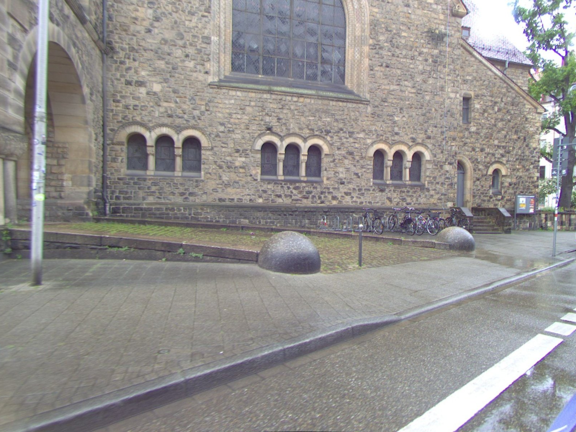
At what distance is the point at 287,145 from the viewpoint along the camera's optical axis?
15949mm

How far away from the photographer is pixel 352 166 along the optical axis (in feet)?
53.3

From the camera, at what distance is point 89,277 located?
5918mm

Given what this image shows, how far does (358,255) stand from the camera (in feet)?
30.1

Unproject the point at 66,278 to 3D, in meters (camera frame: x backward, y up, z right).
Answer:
(-5.82, -0.95, -3.48)

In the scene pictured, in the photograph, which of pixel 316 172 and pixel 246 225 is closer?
pixel 246 225

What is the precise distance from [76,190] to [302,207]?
839 centimetres

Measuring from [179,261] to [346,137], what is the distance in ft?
35.5

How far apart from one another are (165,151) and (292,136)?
17.4 feet

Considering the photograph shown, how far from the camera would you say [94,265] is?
689cm

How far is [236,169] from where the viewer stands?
49.3 ft

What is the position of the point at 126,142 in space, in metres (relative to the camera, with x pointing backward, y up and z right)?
(-14.38, 2.79, -6.37)

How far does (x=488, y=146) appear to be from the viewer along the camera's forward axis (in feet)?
62.9

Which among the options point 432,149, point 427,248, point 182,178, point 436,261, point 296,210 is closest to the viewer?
point 436,261

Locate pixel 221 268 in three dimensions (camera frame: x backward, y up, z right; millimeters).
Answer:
(-7026, -971, -1293)

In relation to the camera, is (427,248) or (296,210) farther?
(296,210)

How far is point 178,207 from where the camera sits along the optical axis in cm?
1443

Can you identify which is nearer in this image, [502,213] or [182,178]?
[182,178]

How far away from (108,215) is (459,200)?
17.1 m

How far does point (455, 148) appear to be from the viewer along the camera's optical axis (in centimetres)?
1750

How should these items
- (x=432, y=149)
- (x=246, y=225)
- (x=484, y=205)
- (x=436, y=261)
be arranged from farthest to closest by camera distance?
(x=484, y=205)
(x=432, y=149)
(x=246, y=225)
(x=436, y=261)

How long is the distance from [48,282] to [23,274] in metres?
0.72

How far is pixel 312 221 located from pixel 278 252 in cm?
896
